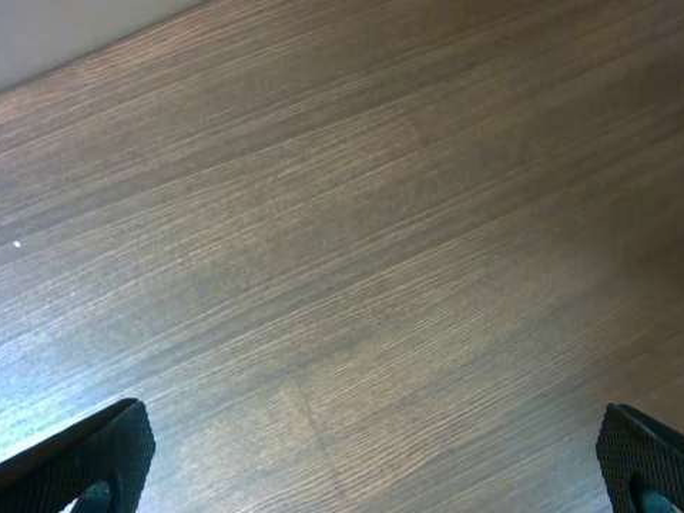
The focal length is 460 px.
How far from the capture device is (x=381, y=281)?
0.35 meters

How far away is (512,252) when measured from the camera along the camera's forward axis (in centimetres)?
35.4

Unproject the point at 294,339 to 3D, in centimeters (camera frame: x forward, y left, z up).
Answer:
(34.5, 3.4, -6.1)

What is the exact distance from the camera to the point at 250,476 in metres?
0.34

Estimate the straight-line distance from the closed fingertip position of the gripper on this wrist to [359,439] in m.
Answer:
0.26

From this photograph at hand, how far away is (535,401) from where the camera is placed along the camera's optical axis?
34.2 cm

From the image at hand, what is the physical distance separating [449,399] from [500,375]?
1.72 inches

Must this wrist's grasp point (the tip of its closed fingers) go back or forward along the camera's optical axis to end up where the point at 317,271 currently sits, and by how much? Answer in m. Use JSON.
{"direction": "forward", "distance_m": 0.256}

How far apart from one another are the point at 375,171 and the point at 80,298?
0.774ft

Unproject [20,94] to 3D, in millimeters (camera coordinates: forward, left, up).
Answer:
(363, 240, 122)

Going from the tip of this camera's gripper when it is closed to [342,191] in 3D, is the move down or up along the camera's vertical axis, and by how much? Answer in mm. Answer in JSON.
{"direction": "up", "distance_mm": 85}

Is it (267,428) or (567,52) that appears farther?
(567,52)

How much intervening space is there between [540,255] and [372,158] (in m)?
0.15

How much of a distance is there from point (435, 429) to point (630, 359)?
16.5cm

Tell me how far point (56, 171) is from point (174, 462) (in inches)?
9.05

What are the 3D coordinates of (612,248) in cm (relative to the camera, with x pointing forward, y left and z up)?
(35.6, -21.8, 0.6)

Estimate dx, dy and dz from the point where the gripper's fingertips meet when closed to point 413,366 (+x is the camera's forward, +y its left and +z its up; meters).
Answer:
(0.249, -0.048, -0.048)

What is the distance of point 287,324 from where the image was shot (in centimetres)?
34.7

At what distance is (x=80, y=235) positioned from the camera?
1.156 feet

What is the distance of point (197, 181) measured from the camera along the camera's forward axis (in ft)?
1.17

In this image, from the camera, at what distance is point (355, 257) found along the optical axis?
35.2 centimetres

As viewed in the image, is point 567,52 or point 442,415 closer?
point 442,415

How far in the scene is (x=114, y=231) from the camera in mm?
353
